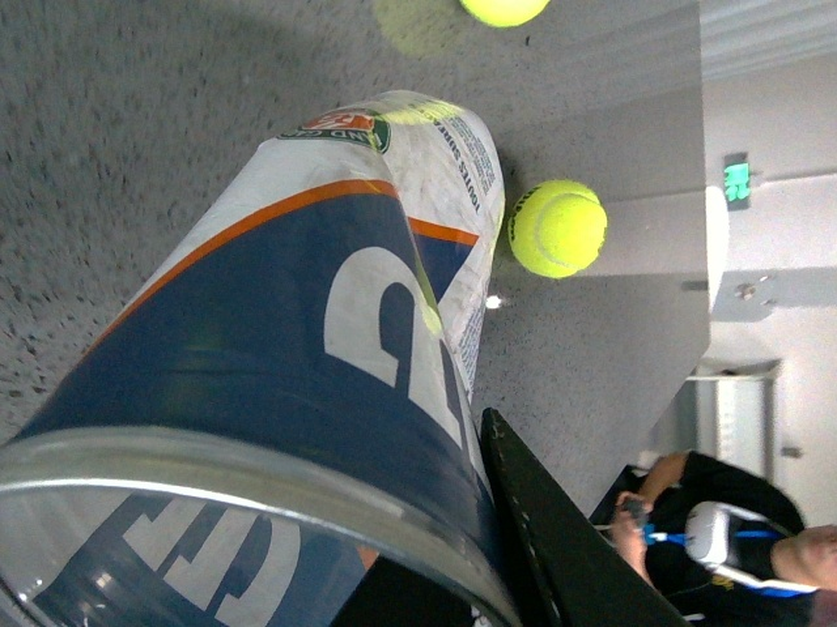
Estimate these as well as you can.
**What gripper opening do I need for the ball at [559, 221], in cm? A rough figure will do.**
~7cm

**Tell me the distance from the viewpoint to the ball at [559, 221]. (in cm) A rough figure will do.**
~34cm

